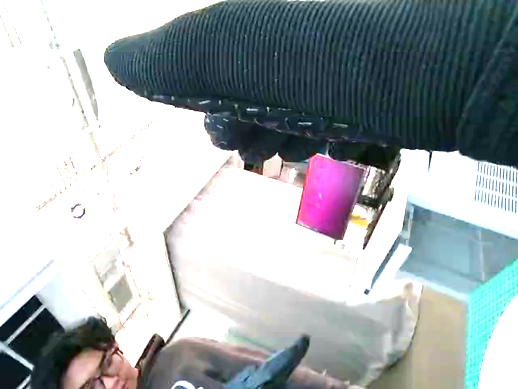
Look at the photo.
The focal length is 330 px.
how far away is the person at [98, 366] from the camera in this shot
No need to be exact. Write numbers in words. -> thirty inches
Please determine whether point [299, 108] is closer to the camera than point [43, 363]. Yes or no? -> yes
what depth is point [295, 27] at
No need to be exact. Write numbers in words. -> three inches
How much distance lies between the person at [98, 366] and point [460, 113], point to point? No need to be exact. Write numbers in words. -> thirty-six inches
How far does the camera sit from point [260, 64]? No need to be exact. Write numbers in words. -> three inches
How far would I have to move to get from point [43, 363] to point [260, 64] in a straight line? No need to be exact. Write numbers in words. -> thirty-seven inches
